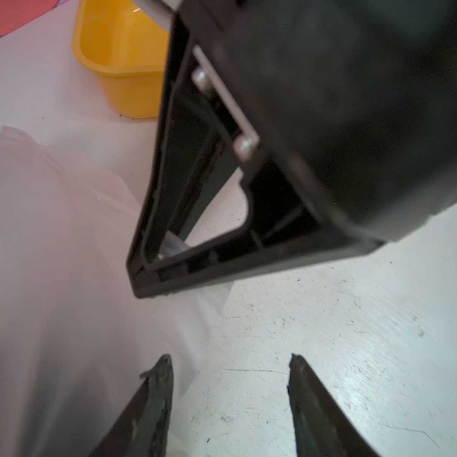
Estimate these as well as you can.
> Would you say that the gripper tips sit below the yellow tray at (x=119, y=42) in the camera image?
Yes.
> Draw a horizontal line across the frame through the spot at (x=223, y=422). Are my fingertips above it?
Yes.
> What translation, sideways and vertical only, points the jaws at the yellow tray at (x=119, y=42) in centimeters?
Left 15.4cm and up 14.0cm.
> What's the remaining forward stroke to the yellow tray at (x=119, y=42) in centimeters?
36.5cm.
